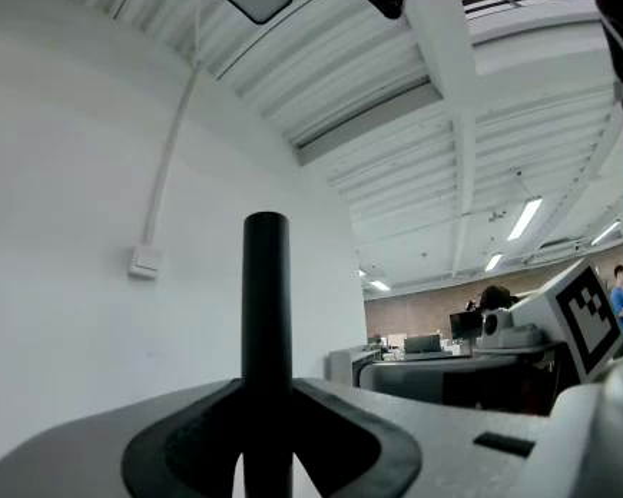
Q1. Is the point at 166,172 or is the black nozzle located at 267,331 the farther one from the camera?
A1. The point at 166,172

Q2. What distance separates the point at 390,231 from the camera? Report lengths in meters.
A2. Approx. 3.527 meters

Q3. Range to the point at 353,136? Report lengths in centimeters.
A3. Approx. 168.6 centimeters

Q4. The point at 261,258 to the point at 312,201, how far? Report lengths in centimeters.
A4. Approx. 174.4 centimeters

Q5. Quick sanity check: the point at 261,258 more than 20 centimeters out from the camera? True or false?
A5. False

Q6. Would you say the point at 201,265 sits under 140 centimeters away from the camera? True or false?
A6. True

